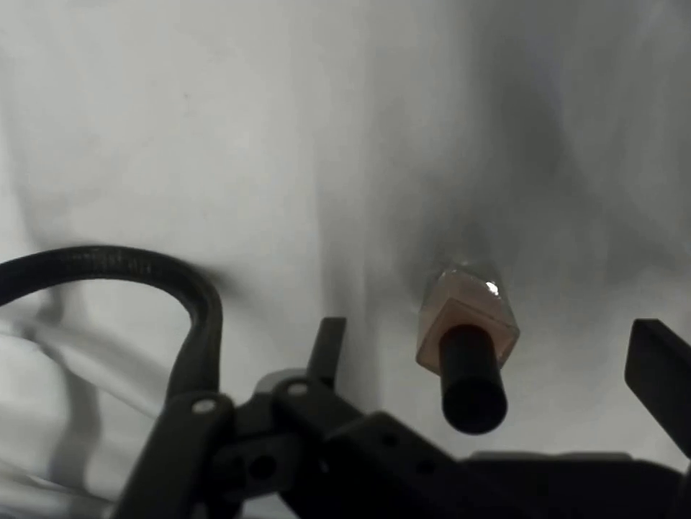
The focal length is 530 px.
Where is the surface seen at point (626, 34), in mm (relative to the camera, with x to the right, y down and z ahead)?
(96, -77, 175)

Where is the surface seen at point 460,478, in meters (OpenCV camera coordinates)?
(0.018, 0.033, 0.079)

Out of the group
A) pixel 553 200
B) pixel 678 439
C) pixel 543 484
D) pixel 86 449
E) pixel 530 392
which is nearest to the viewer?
pixel 543 484

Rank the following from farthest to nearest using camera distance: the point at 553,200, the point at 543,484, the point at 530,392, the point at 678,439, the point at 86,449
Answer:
1. the point at 86,449
2. the point at 530,392
3. the point at 553,200
4. the point at 678,439
5. the point at 543,484

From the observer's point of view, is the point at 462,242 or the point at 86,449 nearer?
the point at 462,242

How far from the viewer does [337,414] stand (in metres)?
0.105

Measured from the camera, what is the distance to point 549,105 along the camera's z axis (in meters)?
0.185

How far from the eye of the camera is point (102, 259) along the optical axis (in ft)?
0.750

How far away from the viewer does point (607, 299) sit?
0.199 meters

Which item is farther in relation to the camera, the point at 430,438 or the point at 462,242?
the point at 430,438

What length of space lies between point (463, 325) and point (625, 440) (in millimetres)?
107

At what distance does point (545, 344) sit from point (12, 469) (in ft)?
0.827

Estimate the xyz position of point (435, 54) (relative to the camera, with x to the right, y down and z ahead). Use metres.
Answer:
(0.033, -0.074, 0.188)

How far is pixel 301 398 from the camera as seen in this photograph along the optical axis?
0.112 metres

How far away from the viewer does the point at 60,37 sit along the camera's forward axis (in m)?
0.211

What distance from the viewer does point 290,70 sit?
0.200 m

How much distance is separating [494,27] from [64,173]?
178mm

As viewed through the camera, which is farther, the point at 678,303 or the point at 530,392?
the point at 530,392

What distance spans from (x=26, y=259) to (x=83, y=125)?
0.058 metres

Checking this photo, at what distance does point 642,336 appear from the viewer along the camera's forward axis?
5.68 inches

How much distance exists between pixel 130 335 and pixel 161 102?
0.333 ft

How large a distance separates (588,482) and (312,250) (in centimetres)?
14.8

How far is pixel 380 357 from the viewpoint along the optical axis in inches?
8.83
